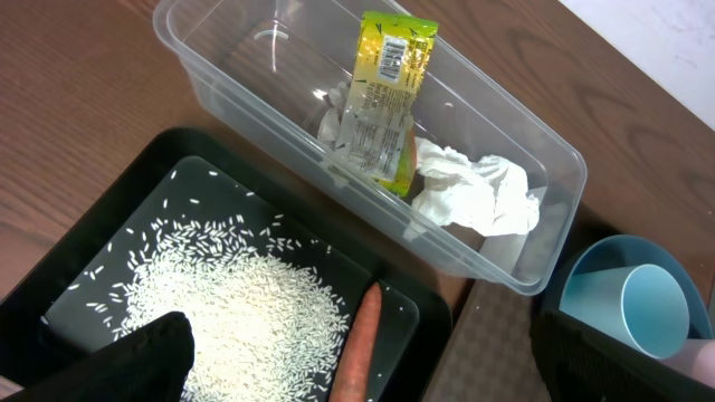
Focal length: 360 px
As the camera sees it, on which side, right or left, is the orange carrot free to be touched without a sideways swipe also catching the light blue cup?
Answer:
left
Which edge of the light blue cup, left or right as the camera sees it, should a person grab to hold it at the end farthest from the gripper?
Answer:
right
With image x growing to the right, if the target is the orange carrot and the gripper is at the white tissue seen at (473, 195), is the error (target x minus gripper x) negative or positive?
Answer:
negative
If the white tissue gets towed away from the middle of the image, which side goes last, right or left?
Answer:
left
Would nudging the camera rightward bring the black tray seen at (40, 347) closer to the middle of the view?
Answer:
no
